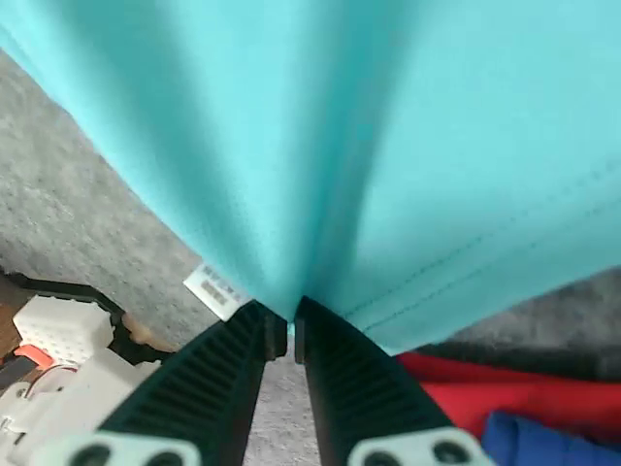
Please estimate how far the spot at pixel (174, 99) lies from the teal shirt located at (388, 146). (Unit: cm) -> Around 5.7 centimeters.
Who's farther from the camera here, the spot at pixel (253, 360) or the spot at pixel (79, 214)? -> That's the spot at pixel (79, 214).
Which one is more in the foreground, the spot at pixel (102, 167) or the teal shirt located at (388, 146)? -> The teal shirt located at (388, 146) is in front.
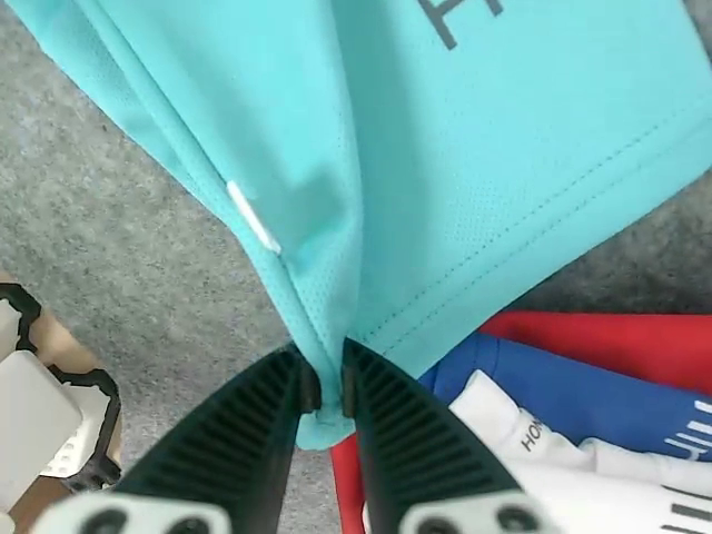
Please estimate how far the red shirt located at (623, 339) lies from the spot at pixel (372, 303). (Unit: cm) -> Around 8.2 centimeters.
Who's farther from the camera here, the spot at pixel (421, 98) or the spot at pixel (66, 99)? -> That's the spot at pixel (66, 99).
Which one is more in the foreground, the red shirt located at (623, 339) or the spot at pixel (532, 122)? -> The spot at pixel (532, 122) is in front.
